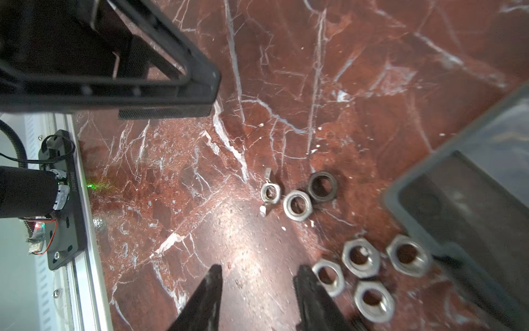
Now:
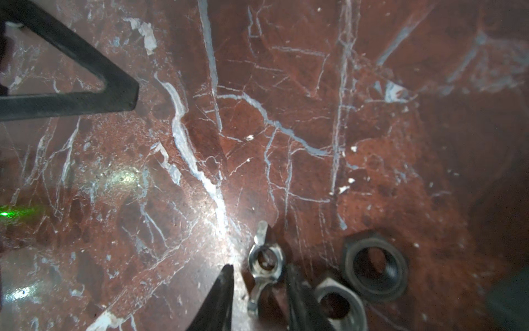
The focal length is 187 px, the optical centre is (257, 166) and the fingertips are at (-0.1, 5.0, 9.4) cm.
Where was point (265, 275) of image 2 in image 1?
[270, 200]
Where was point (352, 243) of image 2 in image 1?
[313, 174]
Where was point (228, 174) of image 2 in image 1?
[248, 146]
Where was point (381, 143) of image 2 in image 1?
[334, 124]
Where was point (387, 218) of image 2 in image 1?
[336, 165]
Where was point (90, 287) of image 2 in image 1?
[162, 220]
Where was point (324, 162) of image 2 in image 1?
[303, 137]
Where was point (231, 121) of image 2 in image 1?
[250, 115]
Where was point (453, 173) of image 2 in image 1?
[370, 139]
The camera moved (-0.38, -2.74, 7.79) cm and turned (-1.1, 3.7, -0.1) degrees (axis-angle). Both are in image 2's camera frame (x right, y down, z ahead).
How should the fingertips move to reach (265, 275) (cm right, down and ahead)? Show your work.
In image 1: (270, 200)
Lens distortion: small
Corrected for the turn = (270, 200) rotated by (1.1, -3.7, 0.1) degrees = (258, 196)
Shift in y = 196 - 275 = -79 px
Pixels from centre = 196 - 166 = 30 px
Depth = (focal length × move down - pixels from centre × move ahead) / shift = (187 × (-2.74) - 30 × 7.79) / (-79) = (-512.38 - 233.7) / (-79) = -746.08 / (-79) = 9.4 cm
Right of the camera ≈ 0.4 cm
Down from the camera ≈ 5.2 cm
From the fingertips = (right, down, depth) - fingertips = (0.4, 5.2, 9.4) - (-0.1, 5.0, 9.4) = (0.5, 0.2, 0.0) cm
Between the fingers? yes
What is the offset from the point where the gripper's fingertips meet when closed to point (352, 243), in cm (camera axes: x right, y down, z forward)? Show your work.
In image 1: (313, 174)
Lens distortion: small
Corrected for the turn = (313, 174) rotated by (1.1, -3.7, 0.1) degrees = (300, 170)
Shift in y = 170 - 243 = -73 px
Pixels from centre = 170 - 166 = 4 px
Depth = (focal length × move down - pixels from centre × move ahead) / shift = (187 × (-2.74) - 4 × 7.79) / (-73) = (-512.38 - 31.16) / (-73) = -543.54 / (-73) = 7.4 cm
Right of the camera ≈ 3.8 cm
Down from the camera ≈ 2.9 cm
From the fingertips = (right, down, depth) - fingertips = (3.8, 2.9, 7.4) - (-0.1, 5.0, 9.4) = (3.9, -2.1, -2.0) cm
Between the fingers? no
